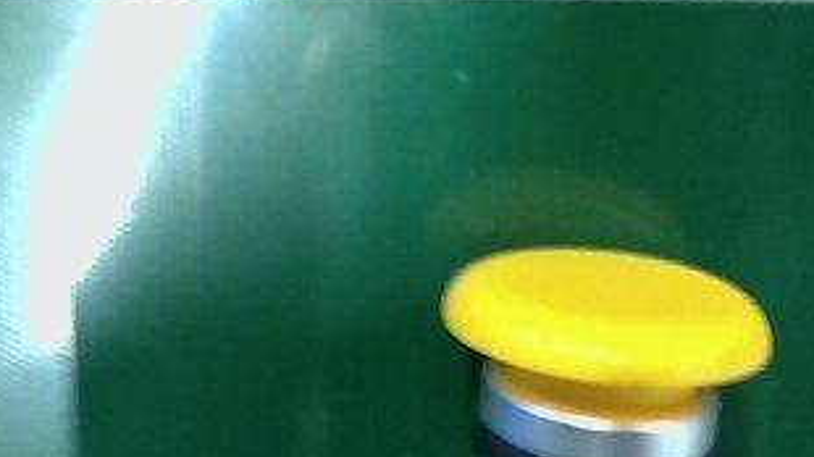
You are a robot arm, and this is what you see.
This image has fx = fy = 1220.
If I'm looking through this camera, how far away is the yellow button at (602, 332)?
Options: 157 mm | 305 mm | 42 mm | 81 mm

157 mm

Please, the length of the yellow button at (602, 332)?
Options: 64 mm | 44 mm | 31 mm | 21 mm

44 mm

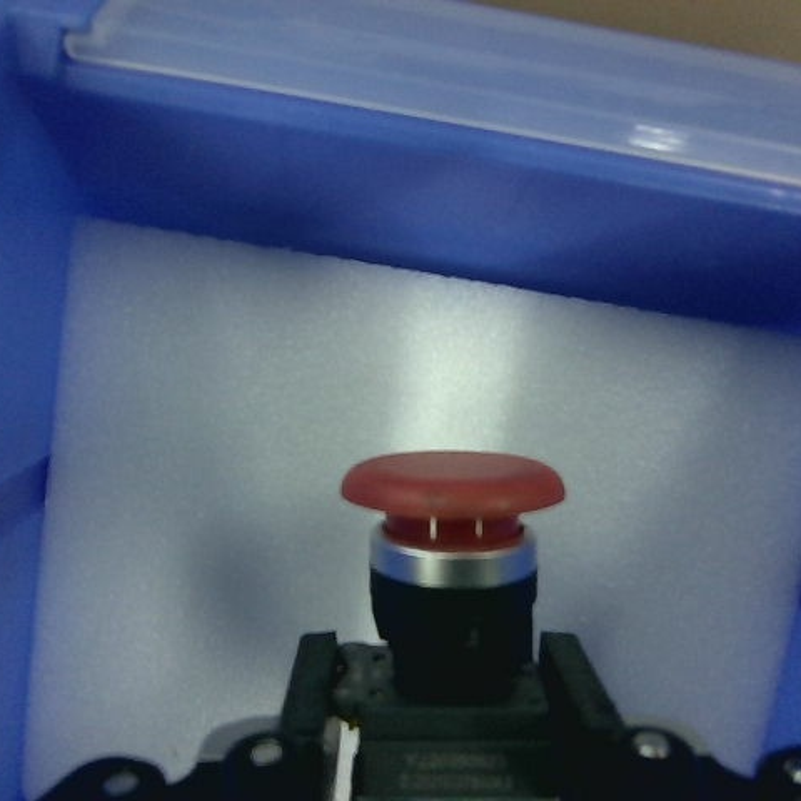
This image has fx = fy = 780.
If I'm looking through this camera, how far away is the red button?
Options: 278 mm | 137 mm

137 mm

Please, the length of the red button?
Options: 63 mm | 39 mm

39 mm

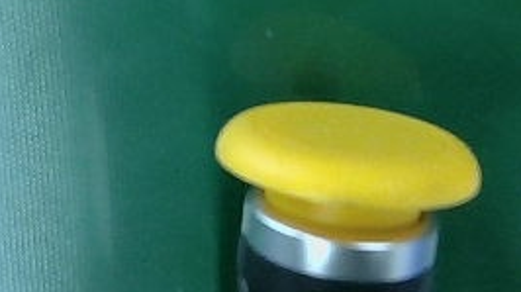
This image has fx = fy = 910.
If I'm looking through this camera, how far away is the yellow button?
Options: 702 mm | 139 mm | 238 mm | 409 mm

139 mm

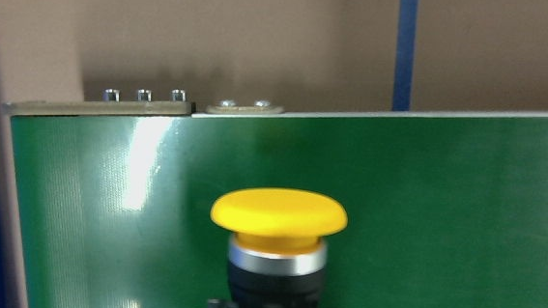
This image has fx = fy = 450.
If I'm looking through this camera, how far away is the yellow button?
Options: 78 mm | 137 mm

137 mm

